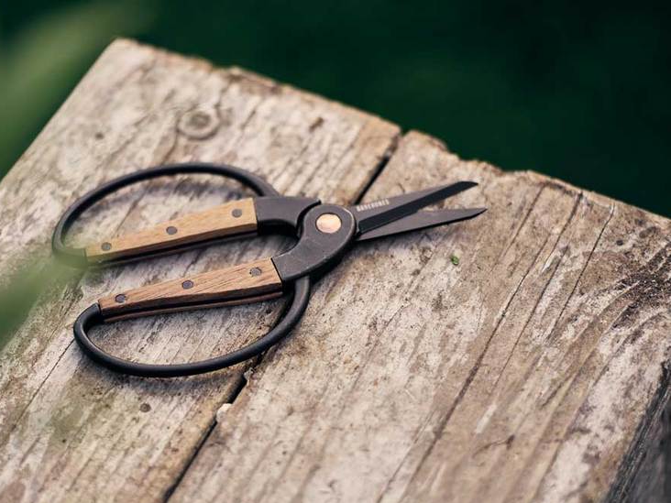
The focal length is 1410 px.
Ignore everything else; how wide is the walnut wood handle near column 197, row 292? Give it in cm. I'd say 1.2 cm.
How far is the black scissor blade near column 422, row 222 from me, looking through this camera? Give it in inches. About 22.6 in from the camera.
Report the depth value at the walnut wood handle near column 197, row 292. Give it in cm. It's roughly 55.0 cm from the lens.
